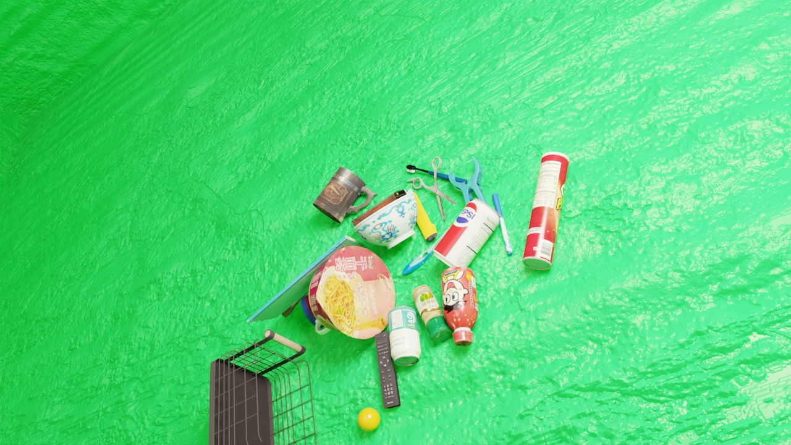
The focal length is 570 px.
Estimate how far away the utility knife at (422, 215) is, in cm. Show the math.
Edges: (413, 193), (436, 236)
Physical size across the view ~ 10.3 cm
Apparent size = sqrt((436 - 413)**2 + (236 - 193)**2) = 49 px
Depth = focal length * physical size / apparent size = 570 * 10.3 / 49 = 119.8 cm
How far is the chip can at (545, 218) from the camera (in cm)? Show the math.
Edges: (555, 152), (535, 269)
Physical size across the view ~ 21.3 cm
Apparent size = sqrt((555 - 535)**2 + (269 - 152)**2) = 119 px
Depth = focal length * physical size / apparent size = 570 * 21.3 / 119 = 102.0 cm
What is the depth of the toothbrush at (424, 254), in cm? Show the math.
Edges: (402, 273), (443, 236)
Physical size across the view ~ 11.2 cm
Apparent size = sqrt((443 - 402)**2 + (273 - 236)**2) = 55 px
Depth = focal length * physical size / apparent size = 570 * 11.2 / 55 = 116.1 cm
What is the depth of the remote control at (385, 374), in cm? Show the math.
Edges: (381, 332), (392, 407)
Physical size across the view ~ 14.0 cm
Apparent size = sqrt((392 - 381)**2 + (407 - 332)**2) = 76 px
Depth = focal length * physical size / apparent size = 570 * 14.0 / 76 = 105.0 cm
